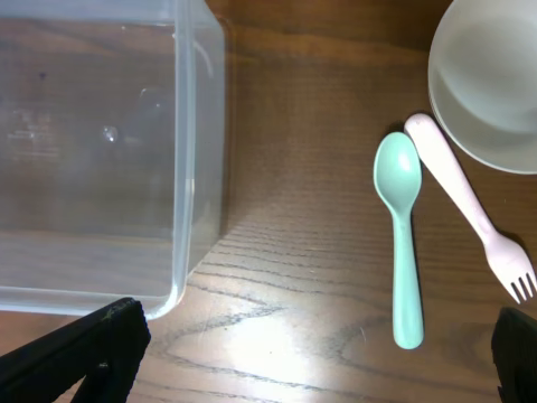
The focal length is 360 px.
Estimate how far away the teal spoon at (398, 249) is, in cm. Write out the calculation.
Actual size ≈ 16.0 cm
Endpoints: (397, 132), (400, 346)
Apparent size = sqrt((400 - 397)^2 + (346 - 132)^2) = 214 px
Distance = focal length * actual size / apparent size = 360 * 16.0 / 214 = 26.9 cm
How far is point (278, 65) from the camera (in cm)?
25.7
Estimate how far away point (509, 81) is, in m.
0.25
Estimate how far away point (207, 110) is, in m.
0.27
